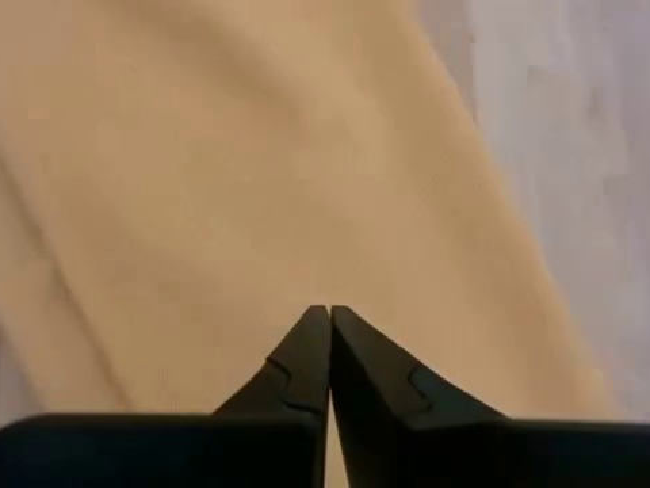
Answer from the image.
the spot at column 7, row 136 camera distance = 0.159 m
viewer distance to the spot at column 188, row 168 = 0.187 m
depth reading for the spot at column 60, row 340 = 0.156 m
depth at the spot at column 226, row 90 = 0.201 m
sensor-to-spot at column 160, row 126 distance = 0.185 m
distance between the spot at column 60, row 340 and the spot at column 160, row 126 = 0.096 m
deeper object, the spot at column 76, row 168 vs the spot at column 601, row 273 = the spot at column 601, row 273
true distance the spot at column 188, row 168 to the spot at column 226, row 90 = 0.043 m
